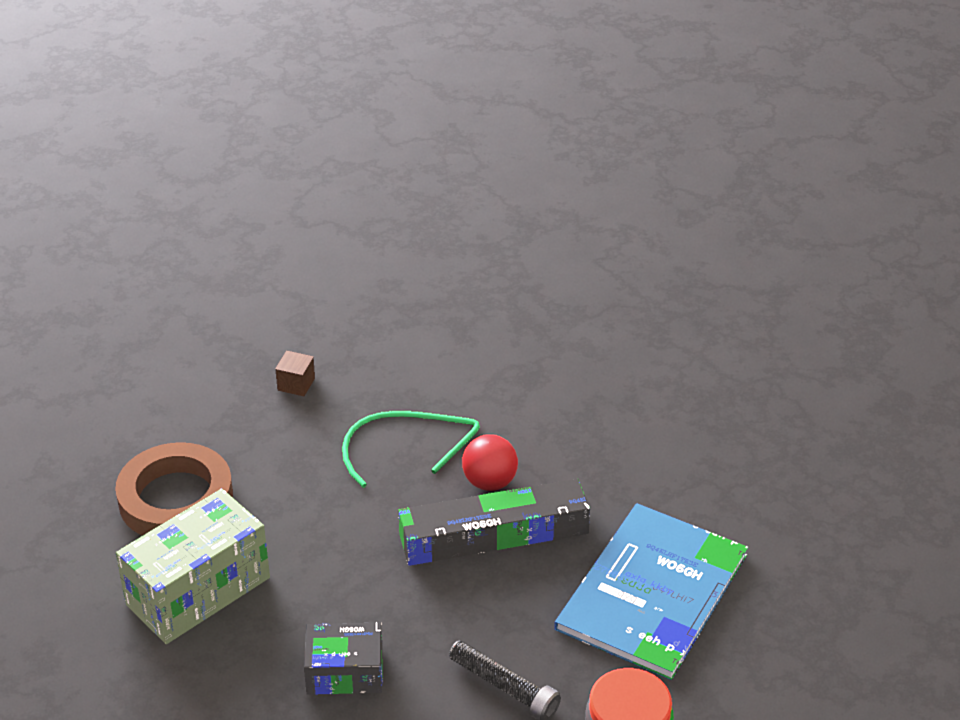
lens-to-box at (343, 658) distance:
5ft
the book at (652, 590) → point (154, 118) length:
3ft
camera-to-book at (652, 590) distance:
5ft
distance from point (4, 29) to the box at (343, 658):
4ft
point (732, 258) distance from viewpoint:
7ft
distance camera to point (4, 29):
8ft
